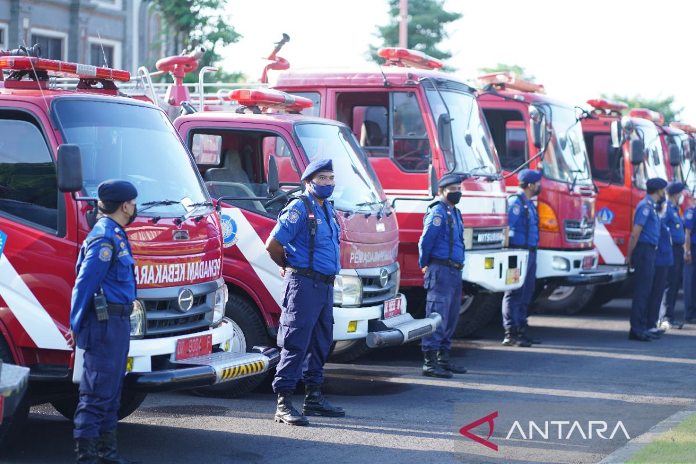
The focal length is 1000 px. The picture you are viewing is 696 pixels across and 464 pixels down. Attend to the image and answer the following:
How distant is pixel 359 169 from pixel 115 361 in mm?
3766

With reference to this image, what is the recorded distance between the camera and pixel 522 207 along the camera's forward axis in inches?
437

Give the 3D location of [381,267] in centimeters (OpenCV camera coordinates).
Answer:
(28, 30, 844)

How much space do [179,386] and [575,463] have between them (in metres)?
2.50

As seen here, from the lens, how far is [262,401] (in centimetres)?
801

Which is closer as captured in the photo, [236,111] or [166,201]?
[166,201]

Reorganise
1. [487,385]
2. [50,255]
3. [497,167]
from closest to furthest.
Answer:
[50,255]
[487,385]
[497,167]

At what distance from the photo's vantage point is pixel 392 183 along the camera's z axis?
9.95 metres

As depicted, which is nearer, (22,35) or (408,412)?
(408,412)

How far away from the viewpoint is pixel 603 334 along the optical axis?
12.4 meters

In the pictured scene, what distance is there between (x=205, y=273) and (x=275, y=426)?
50.9 inches

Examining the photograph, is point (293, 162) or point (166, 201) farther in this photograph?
point (293, 162)

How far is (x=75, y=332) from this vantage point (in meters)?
5.54

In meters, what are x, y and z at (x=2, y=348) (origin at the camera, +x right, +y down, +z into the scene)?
(-2.05, 0.69, 5.94)

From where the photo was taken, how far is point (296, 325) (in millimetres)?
6945

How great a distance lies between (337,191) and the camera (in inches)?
333

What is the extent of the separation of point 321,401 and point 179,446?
1280 mm

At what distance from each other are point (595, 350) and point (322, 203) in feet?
16.9

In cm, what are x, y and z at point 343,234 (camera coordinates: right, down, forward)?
(-4, 2, 810)

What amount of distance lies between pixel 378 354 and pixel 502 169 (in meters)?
2.92

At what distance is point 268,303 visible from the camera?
26.0 feet

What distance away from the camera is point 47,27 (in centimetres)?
2212

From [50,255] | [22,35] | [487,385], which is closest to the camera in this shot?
[50,255]
